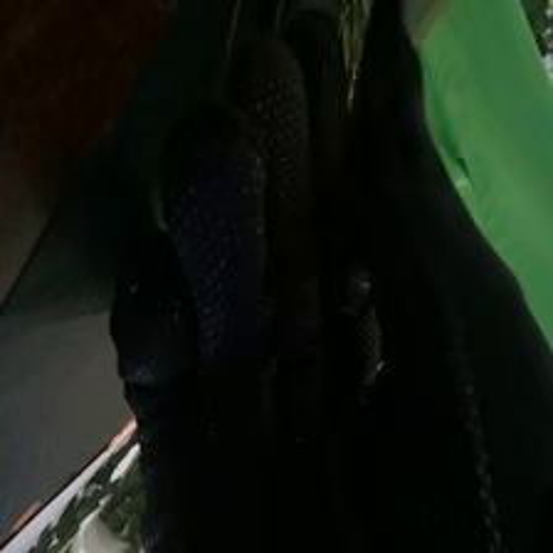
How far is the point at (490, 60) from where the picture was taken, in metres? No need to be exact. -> 1.07 m or so.
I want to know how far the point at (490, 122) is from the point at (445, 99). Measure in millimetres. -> roughly 175 mm
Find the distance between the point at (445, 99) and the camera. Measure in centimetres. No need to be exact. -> 108 cm or so.
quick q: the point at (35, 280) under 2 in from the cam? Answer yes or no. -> no
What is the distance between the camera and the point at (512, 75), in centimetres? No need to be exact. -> About 106 cm from the camera.
